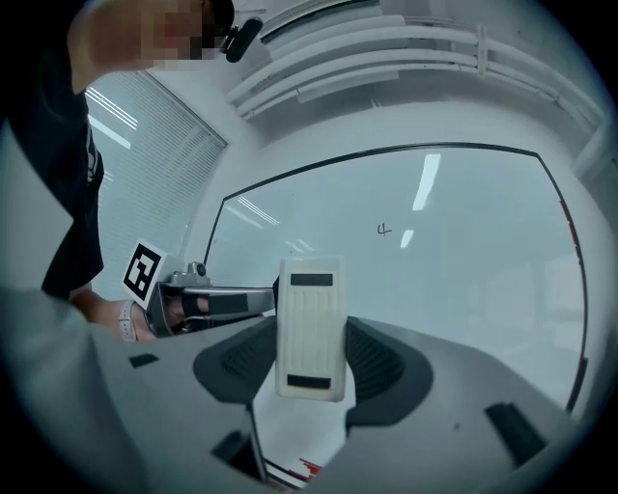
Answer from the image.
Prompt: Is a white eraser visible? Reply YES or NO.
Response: YES

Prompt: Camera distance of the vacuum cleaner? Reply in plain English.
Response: No vacuum cleaner in view, so I can't say.

